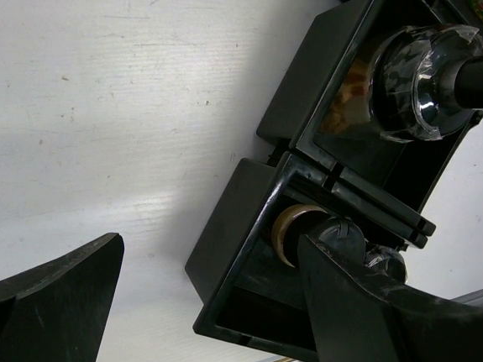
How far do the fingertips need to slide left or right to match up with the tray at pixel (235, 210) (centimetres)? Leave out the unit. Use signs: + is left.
-1.5

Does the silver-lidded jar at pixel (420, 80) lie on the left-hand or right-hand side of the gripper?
right

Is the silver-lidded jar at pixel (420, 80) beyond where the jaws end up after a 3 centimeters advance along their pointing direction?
yes

